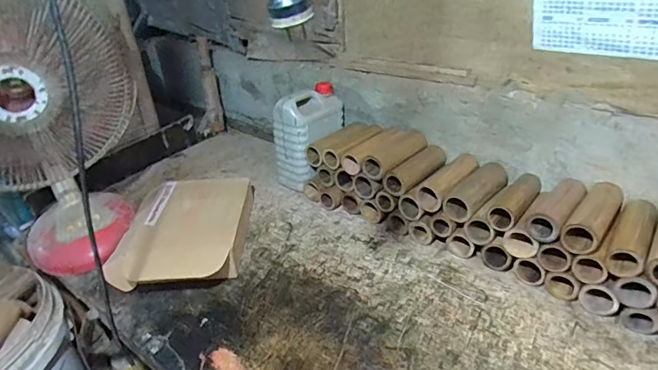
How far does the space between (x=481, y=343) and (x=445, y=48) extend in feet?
2.038

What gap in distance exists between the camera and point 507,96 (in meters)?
0.904

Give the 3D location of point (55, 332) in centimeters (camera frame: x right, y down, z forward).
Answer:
(-55.0, 29.7, 88.8)

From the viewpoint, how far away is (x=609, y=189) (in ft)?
2.569

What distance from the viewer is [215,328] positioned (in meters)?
0.757

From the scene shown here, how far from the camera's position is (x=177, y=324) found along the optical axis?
773mm

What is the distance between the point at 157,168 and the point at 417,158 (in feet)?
2.448

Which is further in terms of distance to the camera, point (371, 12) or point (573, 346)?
point (371, 12)

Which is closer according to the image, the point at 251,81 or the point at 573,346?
the point at 573,346

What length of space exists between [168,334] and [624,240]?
0.758m

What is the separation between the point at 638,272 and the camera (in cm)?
67.1

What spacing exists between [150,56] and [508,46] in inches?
54.38

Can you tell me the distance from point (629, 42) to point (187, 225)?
0.854 m

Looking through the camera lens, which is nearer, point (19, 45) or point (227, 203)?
point (19, 45)

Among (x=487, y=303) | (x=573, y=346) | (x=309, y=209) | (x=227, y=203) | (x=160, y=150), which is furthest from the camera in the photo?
(x=160, y=150)

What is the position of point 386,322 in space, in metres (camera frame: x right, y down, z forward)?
(0.096, 0.231, 0.744)

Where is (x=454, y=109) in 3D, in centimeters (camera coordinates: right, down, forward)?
(27.5, -16.7, 97.1)

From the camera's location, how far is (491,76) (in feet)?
3.127

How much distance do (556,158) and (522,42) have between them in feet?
0.770

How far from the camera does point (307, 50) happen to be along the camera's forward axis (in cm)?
120.4

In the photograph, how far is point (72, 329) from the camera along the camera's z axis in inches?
37.96

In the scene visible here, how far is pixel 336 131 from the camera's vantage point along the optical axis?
3.643 feet

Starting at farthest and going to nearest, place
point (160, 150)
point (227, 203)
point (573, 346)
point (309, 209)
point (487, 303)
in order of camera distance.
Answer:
point (160, 150) → point (309, 209) → point (227, 203) → point (487, 303) → point (573, 346)
